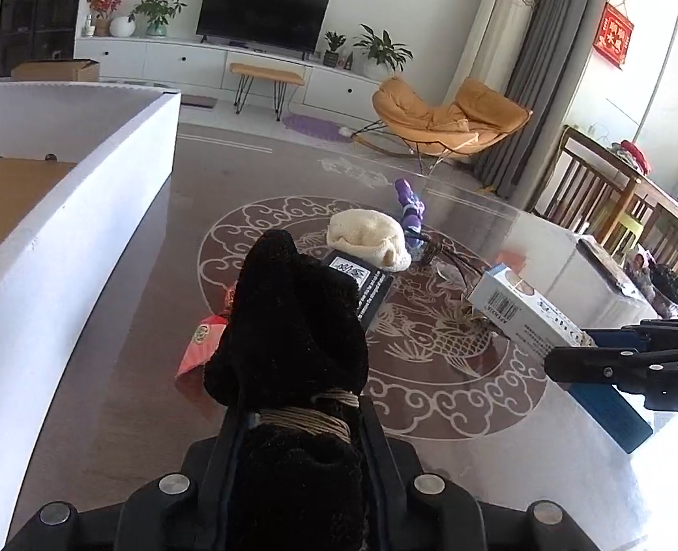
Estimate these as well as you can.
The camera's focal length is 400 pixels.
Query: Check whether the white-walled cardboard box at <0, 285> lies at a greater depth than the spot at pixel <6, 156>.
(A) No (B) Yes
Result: A
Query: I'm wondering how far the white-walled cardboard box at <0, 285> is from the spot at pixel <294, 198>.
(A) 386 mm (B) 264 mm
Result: A
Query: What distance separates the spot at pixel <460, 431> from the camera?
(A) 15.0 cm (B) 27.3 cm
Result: B
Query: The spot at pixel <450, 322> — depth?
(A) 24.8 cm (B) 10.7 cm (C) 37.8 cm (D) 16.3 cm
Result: C
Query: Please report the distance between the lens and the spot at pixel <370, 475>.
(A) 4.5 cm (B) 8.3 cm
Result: B
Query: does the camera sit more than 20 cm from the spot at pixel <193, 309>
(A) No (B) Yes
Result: B
